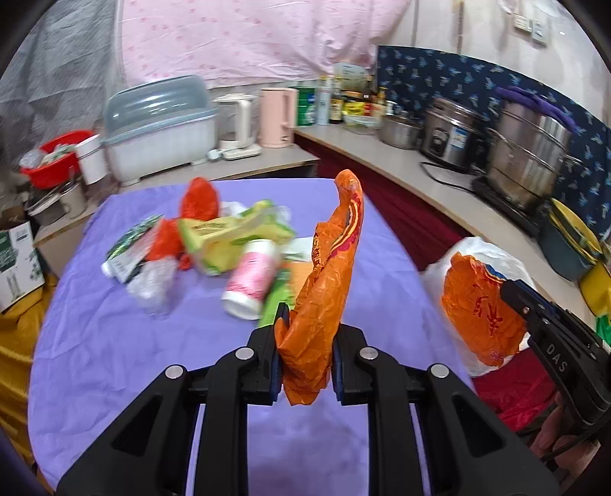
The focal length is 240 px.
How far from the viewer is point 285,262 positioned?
1.083 feet

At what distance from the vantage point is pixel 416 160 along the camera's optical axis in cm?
75.2

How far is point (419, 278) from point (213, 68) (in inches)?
38.52

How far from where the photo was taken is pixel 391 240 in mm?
443

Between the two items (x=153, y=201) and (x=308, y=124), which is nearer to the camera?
(x=153, y=201)

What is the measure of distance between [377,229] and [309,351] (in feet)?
1.368

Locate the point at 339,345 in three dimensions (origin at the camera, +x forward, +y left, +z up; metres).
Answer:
(0.084, -0.013, -0.037)

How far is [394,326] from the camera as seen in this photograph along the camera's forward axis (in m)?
0.299

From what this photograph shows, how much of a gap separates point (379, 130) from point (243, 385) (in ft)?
3.409

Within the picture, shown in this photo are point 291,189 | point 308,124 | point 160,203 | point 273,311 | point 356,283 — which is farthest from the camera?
point 308,124

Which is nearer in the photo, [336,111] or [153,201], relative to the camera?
[153,201]

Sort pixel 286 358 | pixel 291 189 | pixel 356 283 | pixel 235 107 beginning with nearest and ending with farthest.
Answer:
pixel 286 358 < pixel 356 283 < pixel 291 189 < pixel 235 107

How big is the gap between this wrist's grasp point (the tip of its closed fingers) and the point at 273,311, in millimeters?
144

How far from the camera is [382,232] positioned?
18.04 inches

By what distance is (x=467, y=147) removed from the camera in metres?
0.663

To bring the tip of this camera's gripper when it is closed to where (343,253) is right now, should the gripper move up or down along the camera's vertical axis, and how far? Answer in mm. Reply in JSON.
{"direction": "up", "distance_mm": 32}

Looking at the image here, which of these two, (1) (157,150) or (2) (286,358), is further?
(1) (157,150)

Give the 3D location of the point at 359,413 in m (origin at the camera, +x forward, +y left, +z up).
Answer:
(0.207, -0.059, -0.182)

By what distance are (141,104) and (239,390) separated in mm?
817

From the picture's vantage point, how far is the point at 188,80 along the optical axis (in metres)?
0.563

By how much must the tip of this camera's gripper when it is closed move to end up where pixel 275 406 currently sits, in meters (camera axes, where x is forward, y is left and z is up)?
(0.076, 0.033, -0.134)

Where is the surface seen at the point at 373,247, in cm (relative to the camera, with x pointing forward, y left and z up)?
(42.1, -12.3, 0.1)

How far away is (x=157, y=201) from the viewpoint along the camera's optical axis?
0.459 meters

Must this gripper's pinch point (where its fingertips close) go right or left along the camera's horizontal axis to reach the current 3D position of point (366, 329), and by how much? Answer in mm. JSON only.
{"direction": "right", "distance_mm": 80}

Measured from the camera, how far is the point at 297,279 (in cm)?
28.9

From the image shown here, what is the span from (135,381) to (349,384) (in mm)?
277

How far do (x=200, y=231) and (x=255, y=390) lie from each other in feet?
0.808
